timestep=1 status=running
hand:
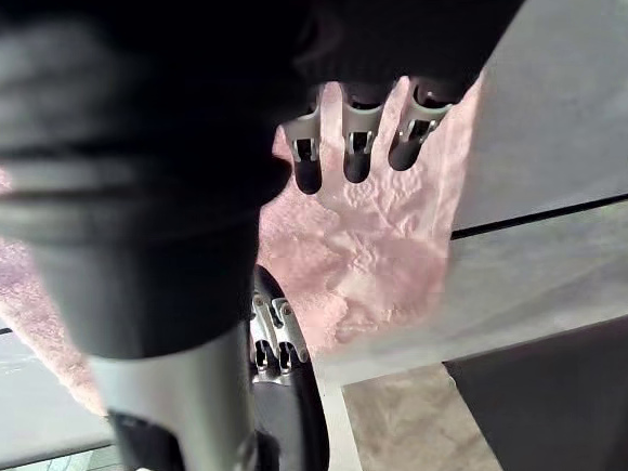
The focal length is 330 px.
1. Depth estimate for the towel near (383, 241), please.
0.344 m
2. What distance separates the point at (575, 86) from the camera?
0.295 m
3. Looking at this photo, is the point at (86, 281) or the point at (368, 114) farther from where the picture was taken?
the point at (368, 114)
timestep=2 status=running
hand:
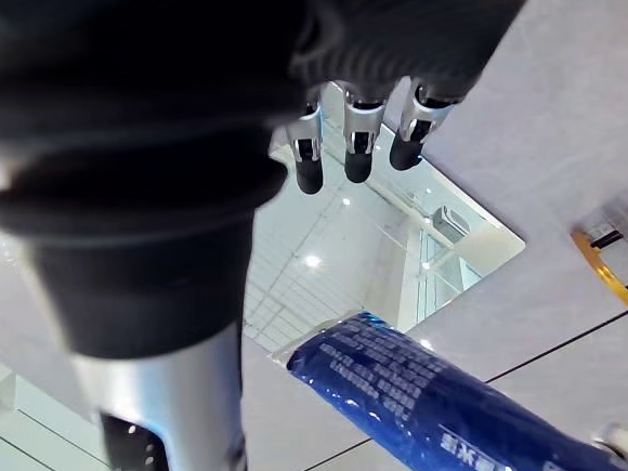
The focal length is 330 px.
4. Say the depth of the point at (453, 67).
0.071 m
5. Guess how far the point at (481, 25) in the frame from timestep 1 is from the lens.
0.066 m
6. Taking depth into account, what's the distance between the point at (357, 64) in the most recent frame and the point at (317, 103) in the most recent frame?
0.049 m
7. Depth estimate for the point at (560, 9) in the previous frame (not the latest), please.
0.259 m
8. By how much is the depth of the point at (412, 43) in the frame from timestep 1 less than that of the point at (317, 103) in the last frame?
0.047 m
